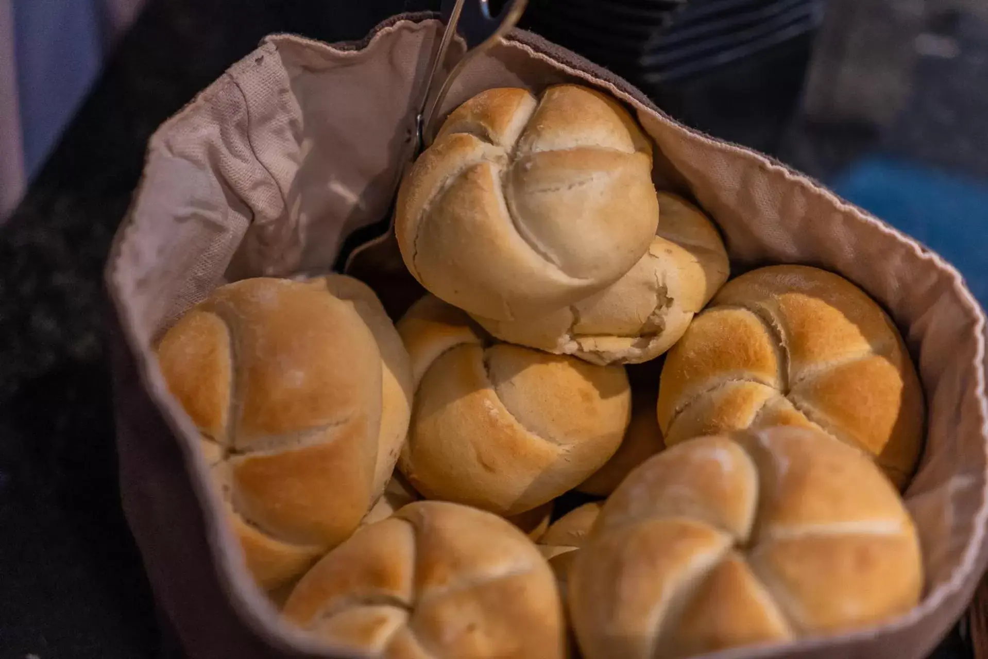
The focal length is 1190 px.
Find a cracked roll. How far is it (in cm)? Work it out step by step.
Location: (290, 409)
Opposite edges: (276, 279), (305, 566)
Span in pixels = √((305 - 276)² + (566 - 279)²) = 288 px
True span ≈ 9.2 cm
Distance from the camera = focal length × true span / span in pixels = 1190 × 9.2 / 288 = 38.0 cm
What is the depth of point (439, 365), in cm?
43.0
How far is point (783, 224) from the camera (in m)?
0.410
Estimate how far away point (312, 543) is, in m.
0.381
